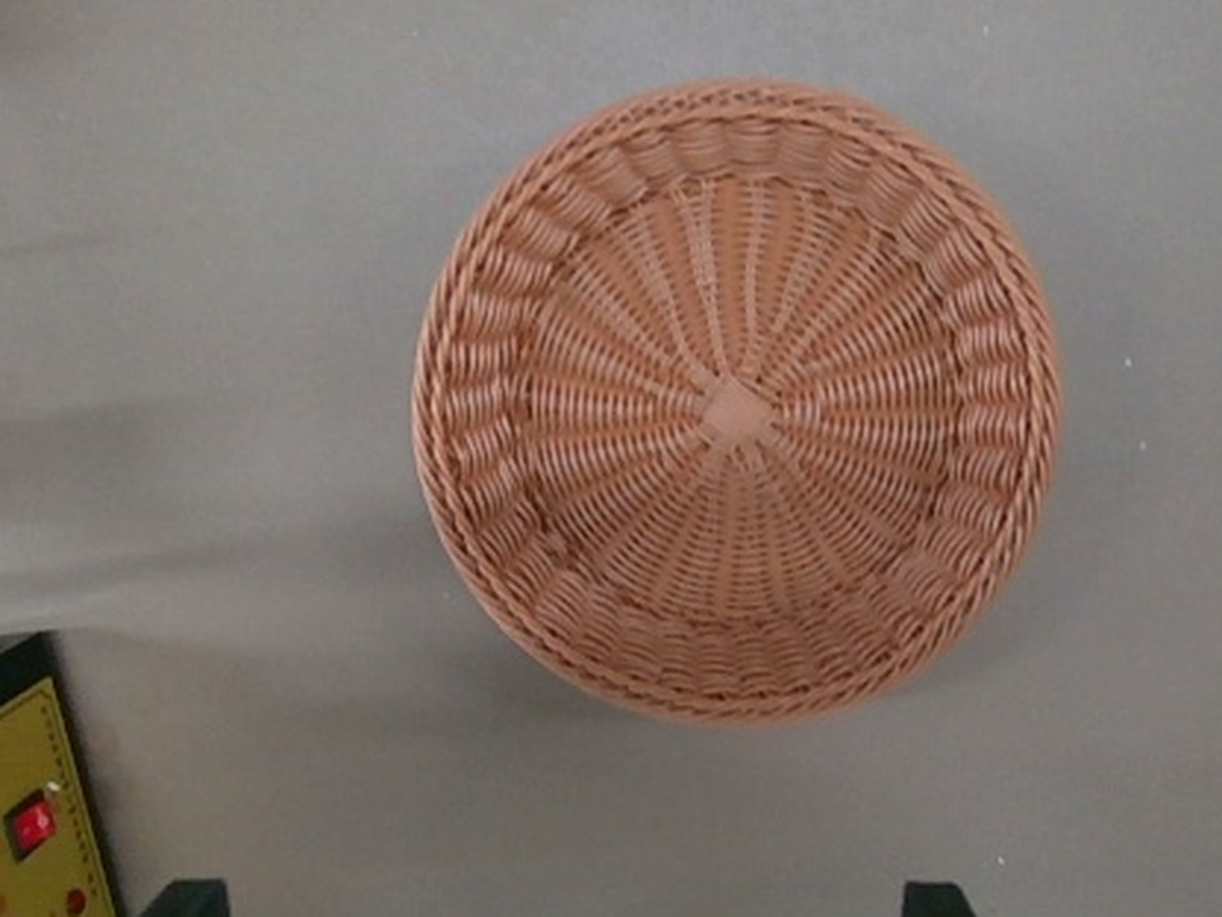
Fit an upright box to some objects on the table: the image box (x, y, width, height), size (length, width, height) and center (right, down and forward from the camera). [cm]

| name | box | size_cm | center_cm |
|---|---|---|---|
| round wicker basket | [414, 79, 646, 644] | [28.2, 28.1, 5.6] | [5.9, -2.4, 54.5] |

